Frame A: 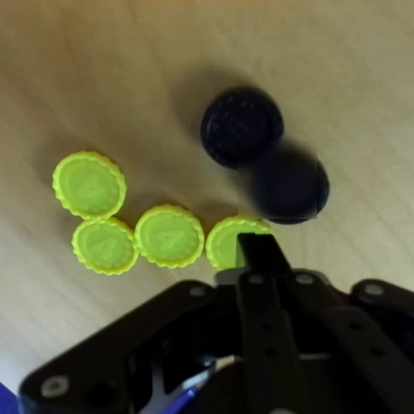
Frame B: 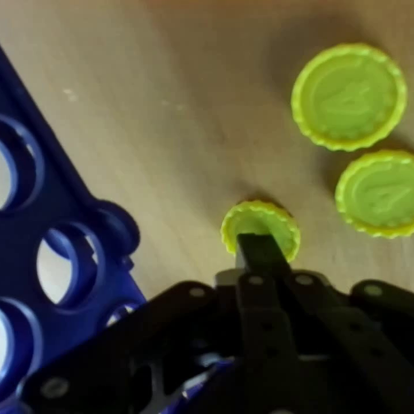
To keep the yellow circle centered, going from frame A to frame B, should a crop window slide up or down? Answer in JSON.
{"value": "up"}
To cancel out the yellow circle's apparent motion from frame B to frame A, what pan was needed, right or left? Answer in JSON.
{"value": "left"}
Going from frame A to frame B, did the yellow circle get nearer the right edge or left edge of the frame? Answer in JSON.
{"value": "right edge"}
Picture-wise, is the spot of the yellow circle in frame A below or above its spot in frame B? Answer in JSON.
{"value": "below"}
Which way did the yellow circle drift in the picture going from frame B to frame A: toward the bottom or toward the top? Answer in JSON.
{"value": "toward the bottom"}
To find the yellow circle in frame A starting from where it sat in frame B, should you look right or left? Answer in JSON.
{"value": "left"}
